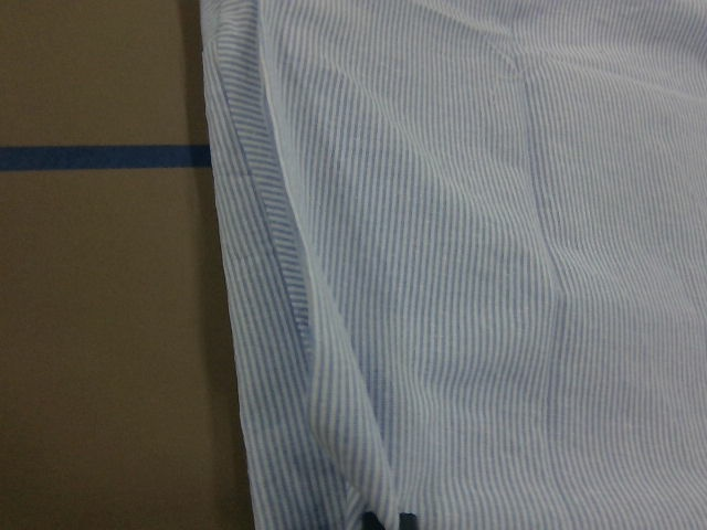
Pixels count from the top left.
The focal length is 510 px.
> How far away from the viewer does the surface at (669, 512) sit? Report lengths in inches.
7.3
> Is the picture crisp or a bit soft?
The picture is a bit soft and grainy, with fairly dim lighting.
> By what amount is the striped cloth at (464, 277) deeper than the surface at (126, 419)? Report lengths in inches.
1.4
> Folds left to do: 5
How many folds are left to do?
There are 5 folds left to do.
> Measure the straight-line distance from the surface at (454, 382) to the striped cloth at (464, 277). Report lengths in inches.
1.6
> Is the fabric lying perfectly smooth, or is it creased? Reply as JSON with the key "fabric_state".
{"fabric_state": "creased"}
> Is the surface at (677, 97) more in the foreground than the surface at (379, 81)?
nope
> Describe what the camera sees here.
A light fabric with thin blue and white stripes covers most of the view, with some creases and a folded edge. To its left is a plain brown surface with a dark blue strip running across it. Small dark tips show at the bottom edge of the picture.
